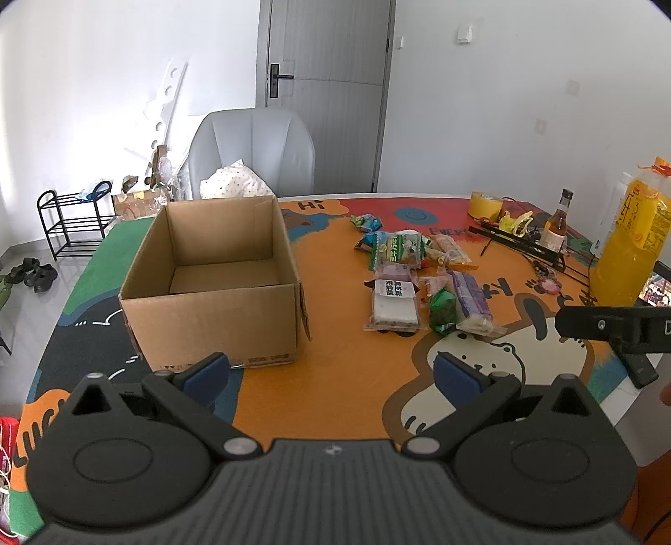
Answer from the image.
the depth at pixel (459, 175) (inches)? 52 inches
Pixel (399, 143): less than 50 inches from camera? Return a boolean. False
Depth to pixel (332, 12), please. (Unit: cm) 146 centimetres
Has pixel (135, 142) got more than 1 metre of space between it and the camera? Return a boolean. True
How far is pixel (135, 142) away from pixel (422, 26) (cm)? 192 centimetres
